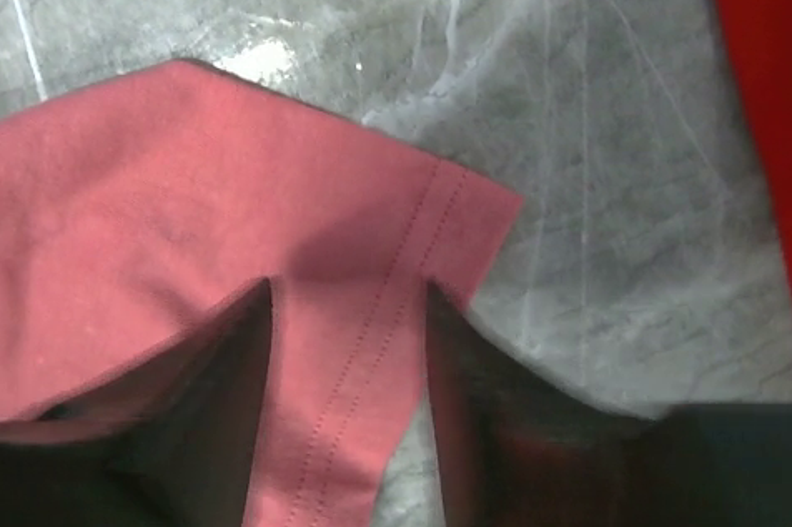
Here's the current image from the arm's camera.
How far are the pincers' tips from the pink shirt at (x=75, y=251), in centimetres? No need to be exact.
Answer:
Approximately 7 centimeters.
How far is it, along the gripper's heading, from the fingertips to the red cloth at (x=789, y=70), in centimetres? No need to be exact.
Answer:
Approximately 2 centimeters.
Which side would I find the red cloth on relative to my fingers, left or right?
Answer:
Right.
